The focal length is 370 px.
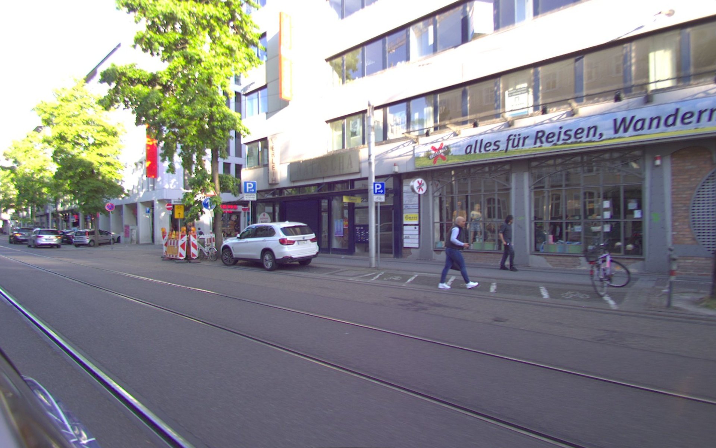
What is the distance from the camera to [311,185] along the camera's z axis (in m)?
20.0

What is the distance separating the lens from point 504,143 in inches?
504

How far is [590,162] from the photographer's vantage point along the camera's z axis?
1179 cm

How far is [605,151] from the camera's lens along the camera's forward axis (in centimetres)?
1173

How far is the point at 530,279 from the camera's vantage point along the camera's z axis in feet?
32.8

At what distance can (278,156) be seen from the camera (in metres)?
21.2

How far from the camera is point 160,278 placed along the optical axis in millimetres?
11254

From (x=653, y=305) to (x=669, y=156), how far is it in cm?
593

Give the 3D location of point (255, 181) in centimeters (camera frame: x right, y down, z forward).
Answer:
(-596, -247, 2278)

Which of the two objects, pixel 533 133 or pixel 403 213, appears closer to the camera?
pixel 533 133

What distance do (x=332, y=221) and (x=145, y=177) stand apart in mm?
20436

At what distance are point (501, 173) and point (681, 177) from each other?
491cm

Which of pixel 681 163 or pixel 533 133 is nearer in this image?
pixel 681 163

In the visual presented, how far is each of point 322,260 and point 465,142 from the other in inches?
302

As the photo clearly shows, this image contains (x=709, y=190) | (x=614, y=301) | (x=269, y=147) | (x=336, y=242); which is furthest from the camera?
(x=269, y=147)

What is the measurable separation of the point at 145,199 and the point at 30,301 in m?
28.7

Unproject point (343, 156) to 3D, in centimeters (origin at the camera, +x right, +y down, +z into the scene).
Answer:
(-44, -307, 1772)

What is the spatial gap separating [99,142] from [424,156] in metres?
29.2

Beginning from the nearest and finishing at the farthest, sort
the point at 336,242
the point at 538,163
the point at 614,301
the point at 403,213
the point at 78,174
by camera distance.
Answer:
the point at 614,301, the point at 538,163, the point at 403,213, the point at 336,242, the point at 78,174

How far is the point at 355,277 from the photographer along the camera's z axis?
1141cm

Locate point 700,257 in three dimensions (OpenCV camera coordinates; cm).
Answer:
(935, 91, 999)

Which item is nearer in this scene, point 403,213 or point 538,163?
point 538,163

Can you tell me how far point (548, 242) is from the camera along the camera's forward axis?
1255 centimetres
